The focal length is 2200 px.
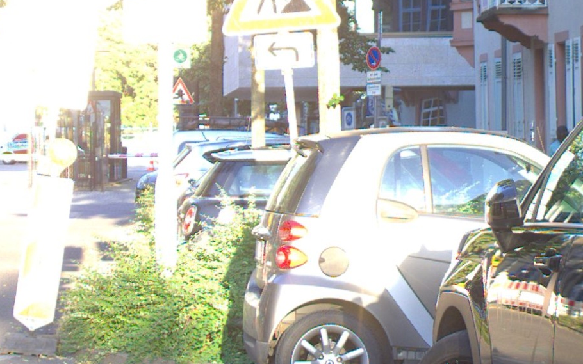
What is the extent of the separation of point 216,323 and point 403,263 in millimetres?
3102

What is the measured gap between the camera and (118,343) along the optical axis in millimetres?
15280

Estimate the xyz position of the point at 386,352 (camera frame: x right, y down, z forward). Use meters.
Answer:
(0.51, 0.91, 11.71)

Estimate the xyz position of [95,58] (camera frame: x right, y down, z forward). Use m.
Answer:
(-1.44, -0.90, 16.08)

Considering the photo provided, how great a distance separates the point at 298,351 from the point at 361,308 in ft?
1.44

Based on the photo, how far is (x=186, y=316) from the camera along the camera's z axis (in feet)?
48.0

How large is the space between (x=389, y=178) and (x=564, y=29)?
26.9m

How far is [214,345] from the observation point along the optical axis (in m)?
14.5

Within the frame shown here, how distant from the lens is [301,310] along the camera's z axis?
1169 centimetres

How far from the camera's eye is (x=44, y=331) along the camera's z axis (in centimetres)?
1768

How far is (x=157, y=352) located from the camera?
14.6 meters

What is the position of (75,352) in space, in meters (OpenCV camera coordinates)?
(-1.53, 1.20, 15.57)

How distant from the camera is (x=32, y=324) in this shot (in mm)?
18343

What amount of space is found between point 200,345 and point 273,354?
9.14ft

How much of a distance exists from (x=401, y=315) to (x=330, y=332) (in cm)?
40

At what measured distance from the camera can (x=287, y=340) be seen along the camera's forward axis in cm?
1175

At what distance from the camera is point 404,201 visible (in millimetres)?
11753
